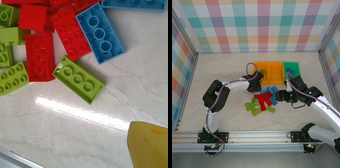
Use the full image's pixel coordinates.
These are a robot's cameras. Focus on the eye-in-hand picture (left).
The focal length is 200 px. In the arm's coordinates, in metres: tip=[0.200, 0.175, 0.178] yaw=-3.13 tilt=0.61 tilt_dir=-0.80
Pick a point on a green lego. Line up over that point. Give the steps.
Green lego: at (78, 79)
Where the gripper would land: (118, 80)
Error right in the image: about -0.049 m
Error up in the image: about 0.001 m
Image right, in the arm's axes = (cos(yaw), sin(yaw)) = (cos(-3.13), sin(-3.13)) = (-1.000, -0.012)
Image up, in the arm's axes = (-sin(yaw), cos(yaw)) = (0.012, -1.000)
Move = error right * image right + error up * image up = -0.049 * (-1.000, -0.012) + 0.001 * (0.012, -1.000) = (0.049, 0.000) m
Target = tip + move = (0.200, 0.175) + (0.049, 0.000) = (0.249, 0.175) m
Distance to move = sqrt(0.049^2 + 0.000^2) = 0.049 m
Lined up before the move (within 0.02 m)? 0.049 >= 0.02, so no
